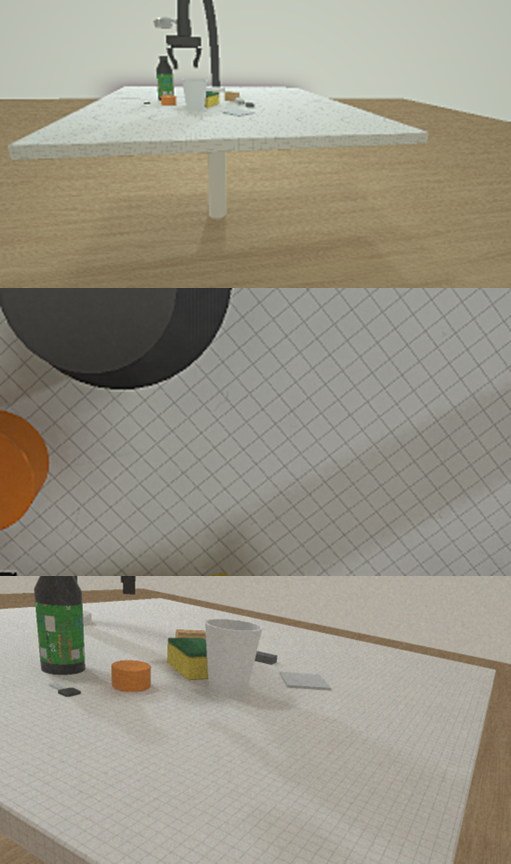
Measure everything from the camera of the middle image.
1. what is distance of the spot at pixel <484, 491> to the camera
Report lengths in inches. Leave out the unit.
11.3
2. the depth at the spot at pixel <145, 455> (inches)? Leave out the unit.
10.2
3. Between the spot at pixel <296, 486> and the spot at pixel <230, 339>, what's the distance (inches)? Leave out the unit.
3.2
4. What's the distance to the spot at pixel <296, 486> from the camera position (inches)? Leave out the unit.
10.8
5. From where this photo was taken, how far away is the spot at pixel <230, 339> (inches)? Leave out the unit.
9.7
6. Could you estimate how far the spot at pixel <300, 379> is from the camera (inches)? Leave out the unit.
10.1
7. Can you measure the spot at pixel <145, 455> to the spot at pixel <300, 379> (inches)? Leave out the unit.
3.2
